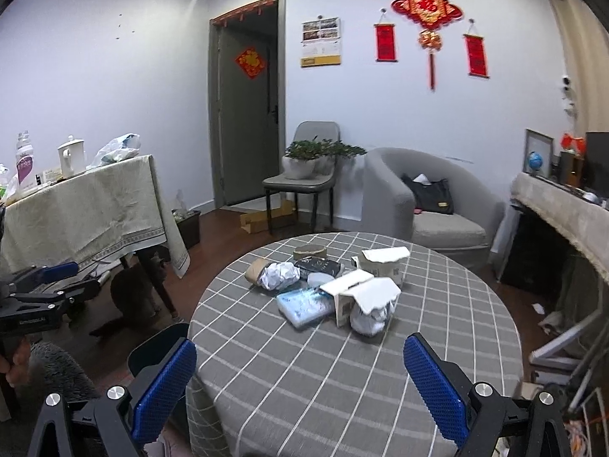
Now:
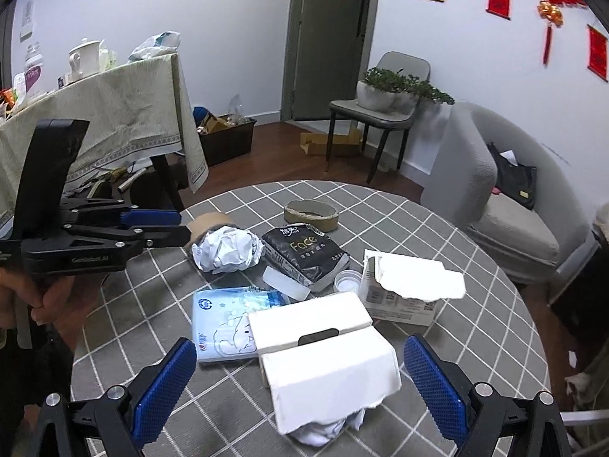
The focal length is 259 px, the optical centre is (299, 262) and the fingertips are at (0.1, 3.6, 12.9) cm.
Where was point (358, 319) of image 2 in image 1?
[368, 276]
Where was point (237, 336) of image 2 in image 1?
[313, 306]
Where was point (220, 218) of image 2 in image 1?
[266, 261]
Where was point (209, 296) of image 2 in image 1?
[285, 296]
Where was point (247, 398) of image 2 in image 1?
[331, 335]
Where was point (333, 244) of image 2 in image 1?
[332, 261]
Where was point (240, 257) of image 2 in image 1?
[293, 273]
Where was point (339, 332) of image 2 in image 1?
[363, 282]
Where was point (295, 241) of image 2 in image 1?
[313, 264]
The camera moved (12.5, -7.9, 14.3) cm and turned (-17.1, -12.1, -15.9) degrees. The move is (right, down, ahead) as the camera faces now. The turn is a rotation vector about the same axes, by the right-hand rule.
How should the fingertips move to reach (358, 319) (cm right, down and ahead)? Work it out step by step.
Same point in image 1: (368, 276)
Lens distortion: small
Without the rotation = (368, 276) rotated by (17.1, 12.1, 15.9) degrees = (437, 225)
Shift in y = 225 - 319 = -94 px
Pixels from centre = 225 - 262 = -37 px
Depth = (focal length * move down - pixels from centre * move ahead) / shift = (259 * (-7.9) - (-37) * 14.3) / (-94) = (-2046.1 - (-529.1)) / (-94) = -1517 / (-94) = 16.1 cm
Right of the camera ≈ 3.9 cm
Down from the camera ≈ 3.7 cm
From the fingertips = (right, down, depth) - fingertips = (3.9, 3.7, 16.1) - (0.1, 3.6, 12.9) = (3.8, 0.1, 3.2) cm
If I closed now, would that point be between the fingertips? no
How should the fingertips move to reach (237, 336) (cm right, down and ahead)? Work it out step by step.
Same point in image 1: (313, 306)
Lens distortion: small
Without the rotation = (313, 306) rotated by (17.1, 12.1, 15.9) degrees = (366, 239)
Shift in x = 366 - 237 = 129 px
Pixels from centre = 366 - 299 = 67 px
Depth = (focal length * move right - pixels from centre * move ahead) / shift = (259 * 12.5 - 67 * 14.3) / 129 = (3237.5 - 958.1) / 129 = 2279.4 / 129 = 17.7 cm
Right of the camera ≈ -4.4 cm
Down from the camera ≈ 5.3 cm
From the fingertips = (right, down, depth) - fingertips = (-4.4, 5.3, 17.7) - (0.1, 3.6, 12.9) = (-4.5, 1.7, 4.8) cm
If I closed now, would that point be between the fingertips? no
